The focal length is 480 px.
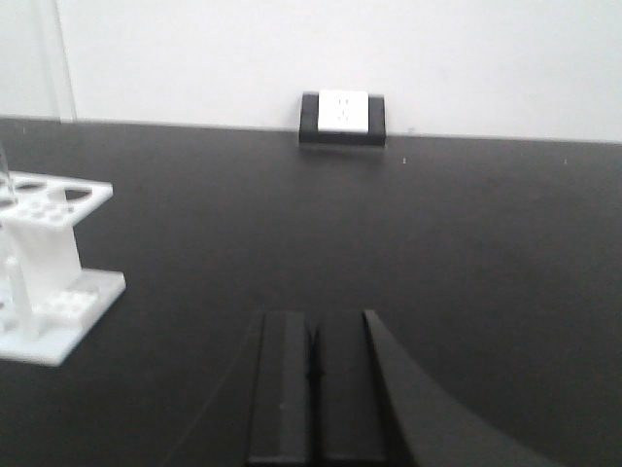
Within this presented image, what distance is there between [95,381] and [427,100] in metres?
0.721

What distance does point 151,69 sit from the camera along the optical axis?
0.855 m

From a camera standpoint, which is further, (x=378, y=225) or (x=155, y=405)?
(x=378, y=225)

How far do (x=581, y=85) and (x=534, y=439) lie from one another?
0.741 m

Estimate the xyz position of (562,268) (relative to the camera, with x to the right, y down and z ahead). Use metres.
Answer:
(0.247, 0.050, 0.476)

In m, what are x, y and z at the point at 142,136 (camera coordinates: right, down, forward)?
(-0.277, -0.133, 0.791)

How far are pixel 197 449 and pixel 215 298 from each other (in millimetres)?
351

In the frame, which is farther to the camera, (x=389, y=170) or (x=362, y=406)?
(x=389, y=170)

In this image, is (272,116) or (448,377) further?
(272,116)

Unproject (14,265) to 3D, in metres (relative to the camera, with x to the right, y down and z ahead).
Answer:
(-0.204, 0.033, 0.331)

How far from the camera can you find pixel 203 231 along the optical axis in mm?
517

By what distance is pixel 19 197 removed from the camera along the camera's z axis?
0.356 m

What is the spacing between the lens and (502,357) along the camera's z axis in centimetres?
36.0

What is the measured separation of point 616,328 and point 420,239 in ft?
0.627

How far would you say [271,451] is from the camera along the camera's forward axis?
7.0 cm

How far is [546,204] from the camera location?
60.8cm

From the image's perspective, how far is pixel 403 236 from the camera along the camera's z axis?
52.2 cm

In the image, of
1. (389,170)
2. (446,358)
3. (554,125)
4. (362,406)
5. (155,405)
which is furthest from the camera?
(554,125)

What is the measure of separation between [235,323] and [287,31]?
0.593 meters

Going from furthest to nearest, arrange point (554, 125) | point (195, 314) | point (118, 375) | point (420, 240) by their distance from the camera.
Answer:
point (554, 125), point (420, 240), point (195, 314), point (118, 375)

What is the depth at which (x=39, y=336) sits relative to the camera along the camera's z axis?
352 mm

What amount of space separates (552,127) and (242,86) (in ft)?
1.863

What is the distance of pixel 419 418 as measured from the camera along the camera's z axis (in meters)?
0.073
